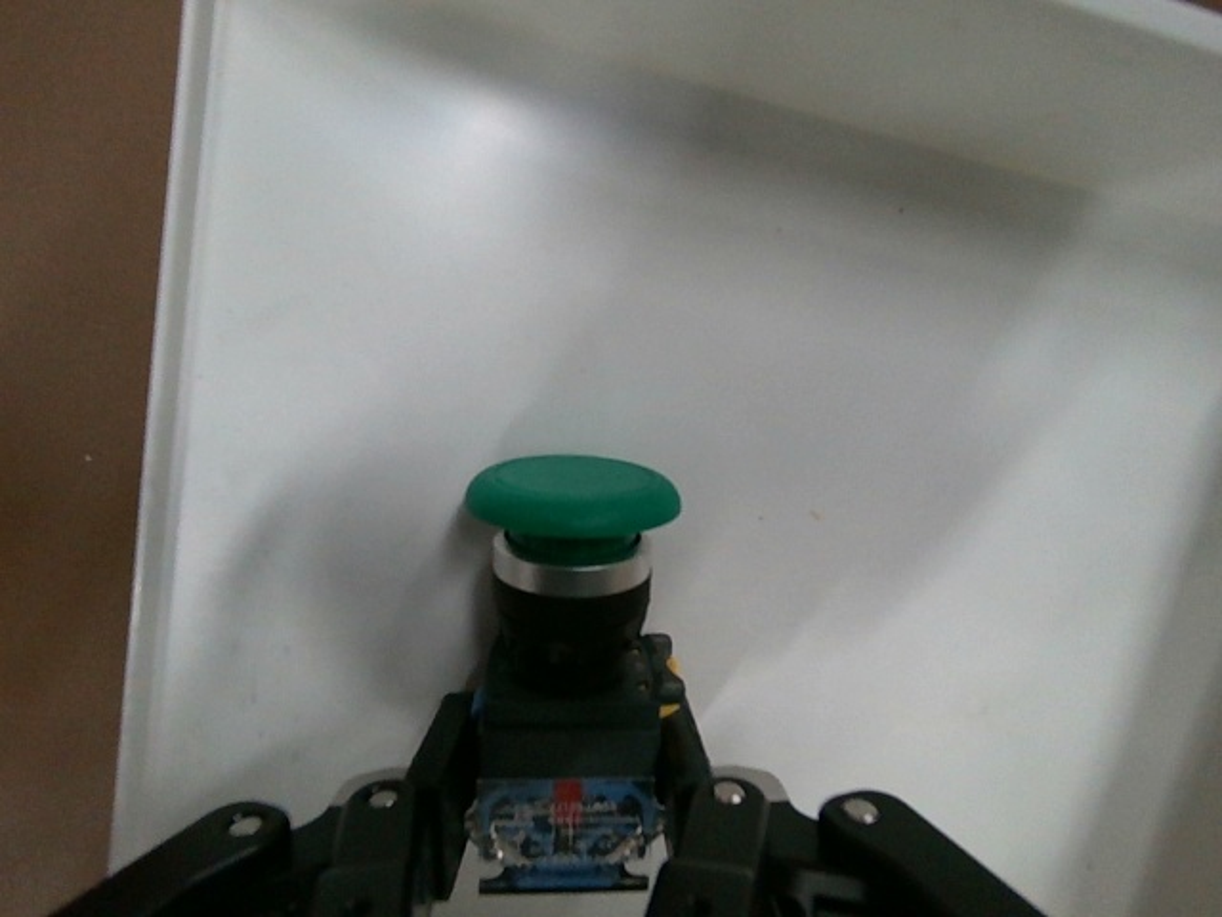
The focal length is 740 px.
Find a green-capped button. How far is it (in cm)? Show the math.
Position in the image: (566, 507)
Opposite edges: (468, 509), (678, 509)
Size in pixels = 678 - 468 = 210 px
True size ≈ 3.7 cm
Distance = focal length × true size / size in pixels = 740 × 3.7 / 210 = 13.0 cm
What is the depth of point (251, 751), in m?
0.156
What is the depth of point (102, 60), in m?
0.132
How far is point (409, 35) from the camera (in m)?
0.131
